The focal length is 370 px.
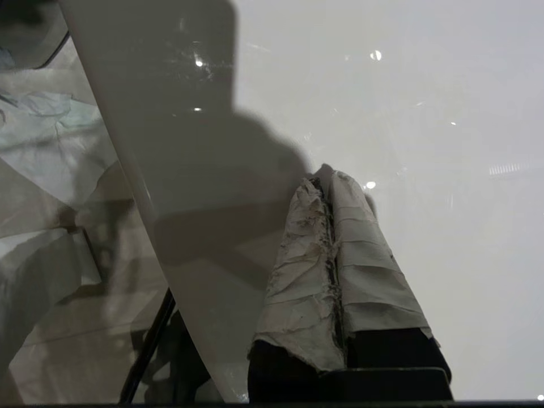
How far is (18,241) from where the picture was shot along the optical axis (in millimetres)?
604

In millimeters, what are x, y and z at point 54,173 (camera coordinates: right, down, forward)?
(-329, -46, 577)

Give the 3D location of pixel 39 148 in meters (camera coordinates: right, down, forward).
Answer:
(-0.342, -0.082, 0.561)

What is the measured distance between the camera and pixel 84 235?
2.077ft

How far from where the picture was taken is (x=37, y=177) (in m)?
0.574

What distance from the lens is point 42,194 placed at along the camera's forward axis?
597mm

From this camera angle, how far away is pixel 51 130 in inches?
21.95

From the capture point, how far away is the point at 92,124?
57.8cm

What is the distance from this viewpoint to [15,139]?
0.550 metres

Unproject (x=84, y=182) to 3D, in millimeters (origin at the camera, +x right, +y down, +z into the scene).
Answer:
(-294, -34, 595)

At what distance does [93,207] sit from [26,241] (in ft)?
0.358

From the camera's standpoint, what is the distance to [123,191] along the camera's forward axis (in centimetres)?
62.4

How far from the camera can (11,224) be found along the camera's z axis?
0.602 meters
